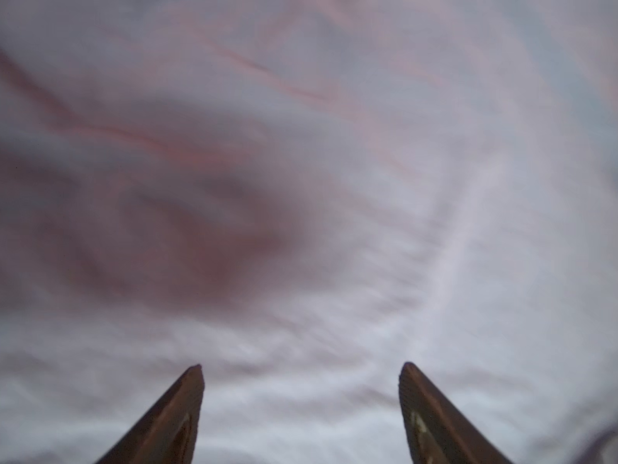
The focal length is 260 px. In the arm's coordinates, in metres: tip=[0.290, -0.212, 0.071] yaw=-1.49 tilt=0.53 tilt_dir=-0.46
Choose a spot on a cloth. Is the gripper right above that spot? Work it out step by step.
Cloth: pixel (294, 194)
Spot straight below the gripper: (268, 321)
Gap right in the picture: about 0.015 m
Gap up in the picture: about 0.070 m
Picture right, in the arm's axes = (cos(yaw), sin(yaw)) = (cos(-1.49), sin(-1.49)) = (0.081, -0.997)
Picture up, in the arm's axes = (-sin(yaw), cos(yaw)) = (0.997, 0.081)
Move = gap right * picture right + gap up * picture up = 0.015 * (0.081, -0.997) + 0.070 * (0.997, 0.081) = (0.071, -0.009) m
Target = tip + move = (0.290, -0.212) + (0.071, -0.009) = (0.361, -0.221) m
Distance to move = sqrt(0.071^2 + (-0.009)^2) = 0.072 m
Lined up (within 0.02 m)? 0.072 >= 0.02, so no
